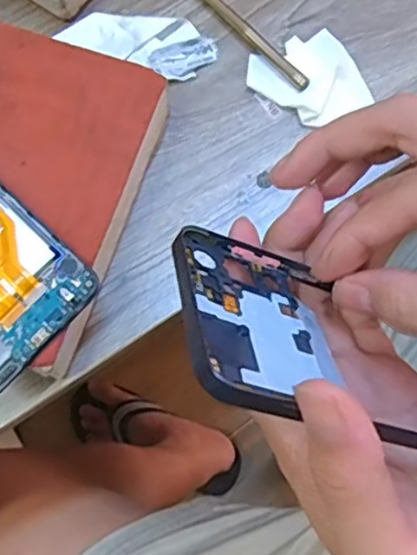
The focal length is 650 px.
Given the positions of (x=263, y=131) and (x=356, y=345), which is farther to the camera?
(x=263, y=131)

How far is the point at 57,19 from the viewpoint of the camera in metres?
0.377

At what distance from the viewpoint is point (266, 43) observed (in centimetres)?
36.8

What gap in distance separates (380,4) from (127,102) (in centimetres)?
17.7

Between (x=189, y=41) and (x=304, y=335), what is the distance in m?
0.211

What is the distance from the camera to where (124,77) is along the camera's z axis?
1.070ft

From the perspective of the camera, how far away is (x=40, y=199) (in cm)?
31.4

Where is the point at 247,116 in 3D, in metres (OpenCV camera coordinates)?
(0.023, -0.093, 0.367)

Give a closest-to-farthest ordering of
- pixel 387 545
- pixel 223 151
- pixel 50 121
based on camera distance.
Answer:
pixel 387 545 → pixel 50 121 → pixel 223 151

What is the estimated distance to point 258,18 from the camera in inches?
14.81

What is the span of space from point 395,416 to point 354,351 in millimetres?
30

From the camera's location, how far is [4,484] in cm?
56.1

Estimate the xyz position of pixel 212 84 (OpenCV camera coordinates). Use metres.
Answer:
(0.003, -0.114, 0.371)

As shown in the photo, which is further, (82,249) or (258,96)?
(258,96)

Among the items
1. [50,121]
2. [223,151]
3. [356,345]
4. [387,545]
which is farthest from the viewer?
[223,151]

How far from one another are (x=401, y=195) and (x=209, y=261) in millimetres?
75

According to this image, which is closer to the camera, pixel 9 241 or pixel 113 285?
pixel 9 241

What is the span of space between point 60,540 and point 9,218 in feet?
1.128

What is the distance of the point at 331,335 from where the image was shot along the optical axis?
0.928 ft

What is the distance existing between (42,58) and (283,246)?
165mm

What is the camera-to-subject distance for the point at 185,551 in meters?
0.518

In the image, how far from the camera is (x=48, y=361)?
302 millimetres

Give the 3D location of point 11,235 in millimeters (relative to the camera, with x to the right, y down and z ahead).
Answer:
(-92, -20, 301)
